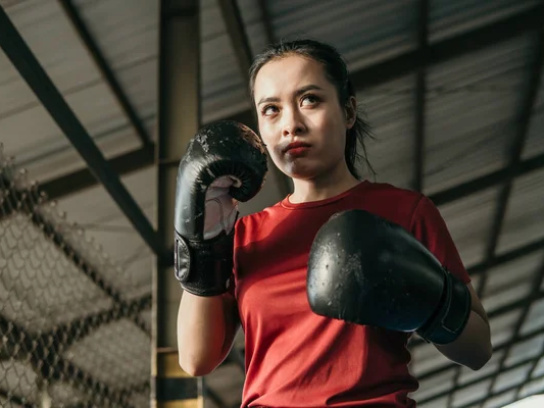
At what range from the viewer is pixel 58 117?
3.18 m

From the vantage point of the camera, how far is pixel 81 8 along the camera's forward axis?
4.80 metres

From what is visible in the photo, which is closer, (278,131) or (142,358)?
(278,131)

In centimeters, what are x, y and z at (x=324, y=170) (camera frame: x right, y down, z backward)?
(9, -6, -131)

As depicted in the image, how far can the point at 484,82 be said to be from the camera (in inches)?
273

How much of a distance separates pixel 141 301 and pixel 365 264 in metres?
6.05

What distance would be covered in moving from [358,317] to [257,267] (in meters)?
0.29

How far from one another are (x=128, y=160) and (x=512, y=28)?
3.45 m

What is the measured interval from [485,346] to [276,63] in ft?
2.02

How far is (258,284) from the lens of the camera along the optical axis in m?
1.27

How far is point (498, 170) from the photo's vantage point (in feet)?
28.3

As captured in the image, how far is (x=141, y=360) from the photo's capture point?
26.3 ft

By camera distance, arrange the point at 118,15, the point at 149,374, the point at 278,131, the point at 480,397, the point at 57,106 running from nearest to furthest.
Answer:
the point at 278,131
the point at 57,106
the point at 118,15
the point at 149,374
the point at 480,397

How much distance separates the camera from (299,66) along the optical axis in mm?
1312

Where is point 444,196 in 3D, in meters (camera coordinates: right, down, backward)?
(1.99, -0.09, -8.56)

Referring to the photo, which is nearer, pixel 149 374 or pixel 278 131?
pixel 278 131

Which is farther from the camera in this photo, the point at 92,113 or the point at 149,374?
the point at 149,374

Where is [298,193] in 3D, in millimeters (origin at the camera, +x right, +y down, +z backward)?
(50, -20, -1386)

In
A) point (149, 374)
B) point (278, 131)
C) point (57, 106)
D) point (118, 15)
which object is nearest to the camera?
point (278, 131)

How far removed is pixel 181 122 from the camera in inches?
144

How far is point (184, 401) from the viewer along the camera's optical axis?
3117 millimetres

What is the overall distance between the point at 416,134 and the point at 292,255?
630 cm

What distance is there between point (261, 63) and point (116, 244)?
5856 millimetres
